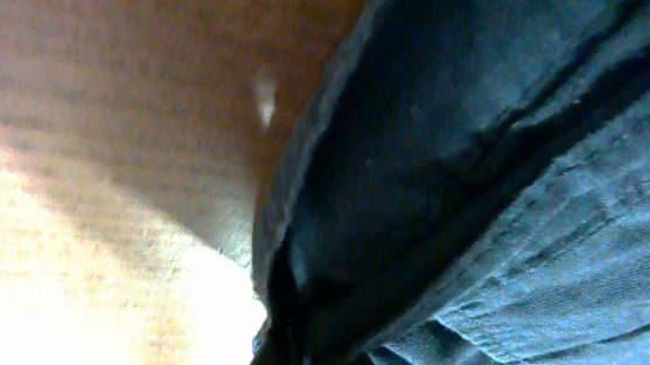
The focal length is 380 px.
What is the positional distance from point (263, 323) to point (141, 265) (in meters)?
0.036

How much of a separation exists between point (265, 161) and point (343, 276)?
3.5 cm

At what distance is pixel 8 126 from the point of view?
52 mm

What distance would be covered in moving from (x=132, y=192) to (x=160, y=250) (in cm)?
1.6

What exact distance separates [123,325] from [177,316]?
13mm

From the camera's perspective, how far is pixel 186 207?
67 millimetres

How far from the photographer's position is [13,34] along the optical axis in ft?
0.144

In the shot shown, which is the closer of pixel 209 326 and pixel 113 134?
pixel 113 134

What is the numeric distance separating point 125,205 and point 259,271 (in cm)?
2.9

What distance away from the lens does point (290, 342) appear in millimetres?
74

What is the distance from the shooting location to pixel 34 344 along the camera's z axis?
8.7cm

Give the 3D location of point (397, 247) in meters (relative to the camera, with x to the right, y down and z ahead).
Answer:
(0.016, 0.014, 0.084)

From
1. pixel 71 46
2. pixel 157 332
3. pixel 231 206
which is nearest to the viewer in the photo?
pixel 71 46

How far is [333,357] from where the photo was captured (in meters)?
0.069

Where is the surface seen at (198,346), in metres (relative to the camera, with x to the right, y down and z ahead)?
(-0.034, 0.044, 0.099)

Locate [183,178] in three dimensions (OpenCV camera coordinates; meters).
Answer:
(-0.024, -0.001, 0.062)

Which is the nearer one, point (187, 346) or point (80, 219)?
point (80, 219)

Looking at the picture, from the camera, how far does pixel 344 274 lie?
0.084 meters

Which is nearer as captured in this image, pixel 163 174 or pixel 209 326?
pixel 163 174

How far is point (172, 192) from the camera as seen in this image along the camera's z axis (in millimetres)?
64

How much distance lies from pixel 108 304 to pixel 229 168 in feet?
0.154

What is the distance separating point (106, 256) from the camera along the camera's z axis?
72 millimetres

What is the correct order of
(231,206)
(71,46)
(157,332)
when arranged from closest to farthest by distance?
(71,46) → (231,206) → (157,332)
